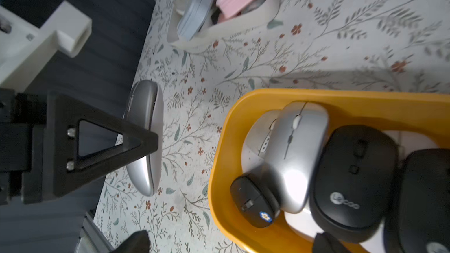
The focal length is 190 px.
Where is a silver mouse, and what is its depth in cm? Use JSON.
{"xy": [300, 129], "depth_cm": 20.0}
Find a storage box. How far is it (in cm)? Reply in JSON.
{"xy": [280, 248], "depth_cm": 20.7}
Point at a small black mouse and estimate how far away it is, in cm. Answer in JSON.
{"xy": [257, 204], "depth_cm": 19.4}
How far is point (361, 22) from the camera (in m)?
0.249
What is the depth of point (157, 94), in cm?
19.2
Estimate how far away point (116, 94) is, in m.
0.623
